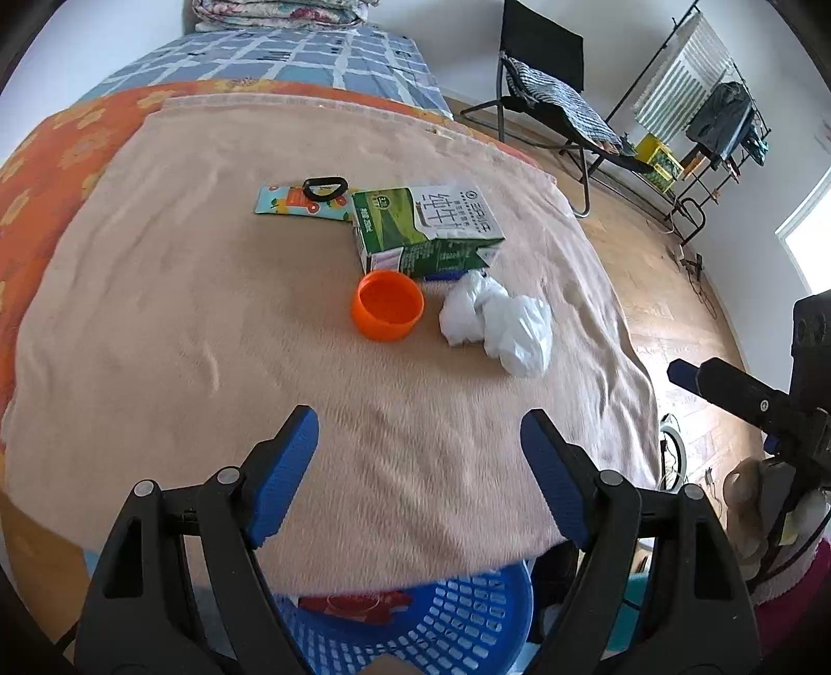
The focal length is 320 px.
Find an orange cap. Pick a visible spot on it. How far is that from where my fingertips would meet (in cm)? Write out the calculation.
Where the fingertips would meet: pixel (416, 411), depth ≈ 13.1 cm
Orange cap: pixel (388, 305), depth ≈ 22.6 cm
Ahead = object depth - fingertip depth = 22.6 - 13.1 = 9.5 cm
Right of the fingertips ≈ -2.0 cm
Down from the fingertips ≈ -5.1 cm
Total distance = √(ahead² + right² + down²) = √(9.5² + (-2.0)² + (-5.1)²) = 11.0 cm
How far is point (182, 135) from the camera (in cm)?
24.1
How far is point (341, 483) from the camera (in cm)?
16.9
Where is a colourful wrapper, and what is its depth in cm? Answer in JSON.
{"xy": [296, 203], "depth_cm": 24.3}
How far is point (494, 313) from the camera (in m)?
0.22
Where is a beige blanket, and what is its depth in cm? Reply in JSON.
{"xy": [208, 312], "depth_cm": 18.1}
